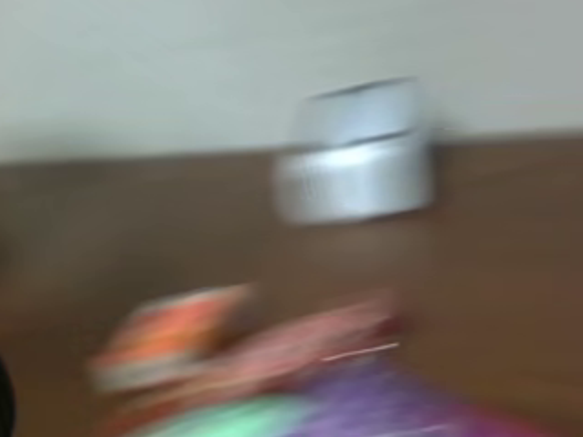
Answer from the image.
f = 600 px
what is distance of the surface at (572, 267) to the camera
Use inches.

15.6

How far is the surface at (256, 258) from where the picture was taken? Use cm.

50.9

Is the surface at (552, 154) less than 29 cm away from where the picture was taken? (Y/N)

N

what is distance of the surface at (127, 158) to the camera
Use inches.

32.4

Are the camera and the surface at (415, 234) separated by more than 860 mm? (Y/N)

N

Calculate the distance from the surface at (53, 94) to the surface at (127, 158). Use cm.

14.1

